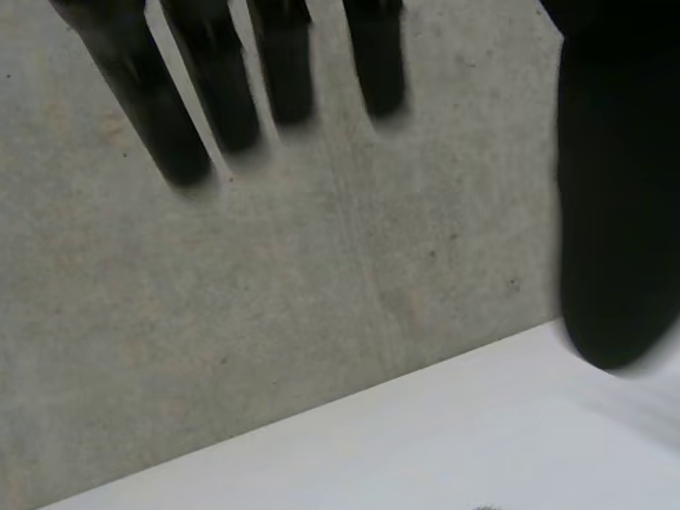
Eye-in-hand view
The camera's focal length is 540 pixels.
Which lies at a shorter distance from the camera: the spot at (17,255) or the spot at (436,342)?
spot at (17,255)
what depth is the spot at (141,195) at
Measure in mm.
661
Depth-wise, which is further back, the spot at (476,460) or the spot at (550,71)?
spot at (550,71)
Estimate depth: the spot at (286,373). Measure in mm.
719
